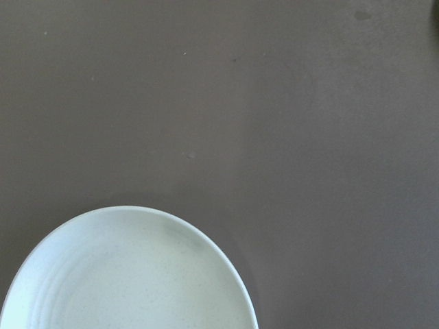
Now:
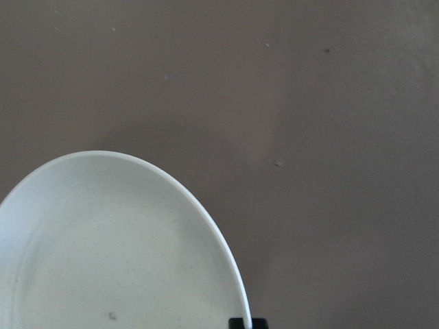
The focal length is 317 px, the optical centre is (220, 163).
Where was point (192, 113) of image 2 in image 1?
[116, 111]
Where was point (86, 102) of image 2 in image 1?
[16, 99]
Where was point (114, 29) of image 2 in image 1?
[47, 32]
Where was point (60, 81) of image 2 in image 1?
out of view
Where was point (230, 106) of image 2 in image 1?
[151, 105]
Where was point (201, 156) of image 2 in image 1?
[123, 150]
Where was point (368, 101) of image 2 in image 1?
[265, 103]
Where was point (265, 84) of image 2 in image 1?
[181, 87]
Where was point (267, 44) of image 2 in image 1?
[185, 53]
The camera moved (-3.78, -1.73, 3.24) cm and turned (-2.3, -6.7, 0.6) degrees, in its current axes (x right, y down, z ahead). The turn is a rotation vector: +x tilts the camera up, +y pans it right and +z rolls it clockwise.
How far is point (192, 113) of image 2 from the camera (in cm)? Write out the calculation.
In image 1: (116, 111)
Lens distortion: small
Corrected for the turn = (116, 111) rotated by (2.3, 6.7, -0.6) degrees = (155, 101)
Shift in x = 155 - 192 = -37 px
Pixels from centre = 155 - 220 = -65 px
Depth = (focal length * move right - pixels from centre * move ahead) / shift = (317 * (-3.78) - (-65) * 3.24) / (-37) = (-1198.26 - (-210.6)) / (-37) = -987.66 / (-37) = 26.7 cm
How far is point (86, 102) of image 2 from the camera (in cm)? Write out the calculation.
In image 1: (16, 99)
Lens distortion: small
Corrected for the turn = (16, 99) rotated by (2.3, 6.7, -0.6) degrees = (63, 92)
Shift in x = 63 - 86 = -23 px
Pixels from centre = 63 - 220 = -157 px
Depth = (focal length * move right - pixels from centre * move ahead) / shift = (317 * (-3.78) - (-157) * 3.24) / (-23) = (-1198.26 - (-508.68)) / (-23) = -689.58 / (-23) = 30.0 cm
